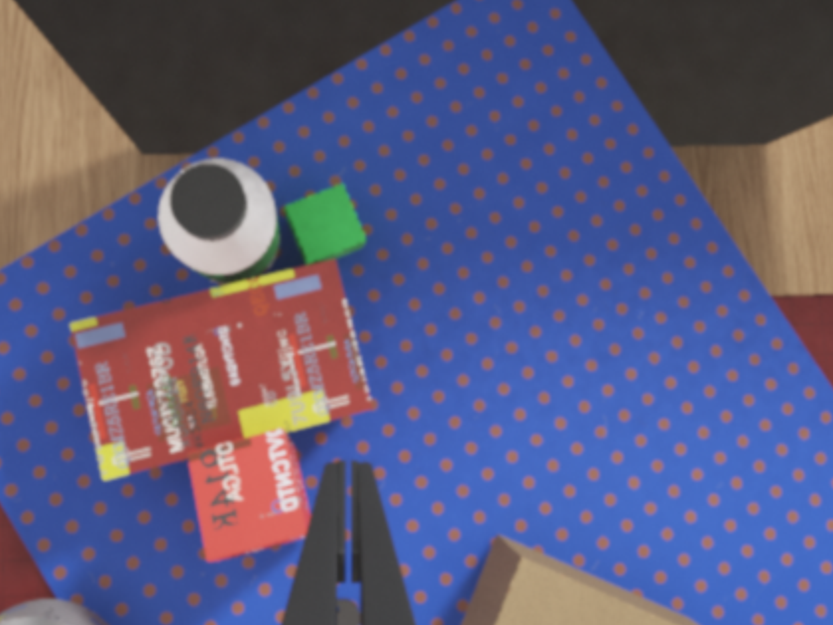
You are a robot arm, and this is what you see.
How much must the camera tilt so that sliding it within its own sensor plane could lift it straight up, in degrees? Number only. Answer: 81
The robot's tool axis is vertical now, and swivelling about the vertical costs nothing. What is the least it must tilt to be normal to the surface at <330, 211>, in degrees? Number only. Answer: 0
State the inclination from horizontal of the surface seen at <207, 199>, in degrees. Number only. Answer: 0
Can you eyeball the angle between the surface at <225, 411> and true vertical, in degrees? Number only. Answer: 90
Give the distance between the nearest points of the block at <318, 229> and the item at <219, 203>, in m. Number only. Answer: 0.006
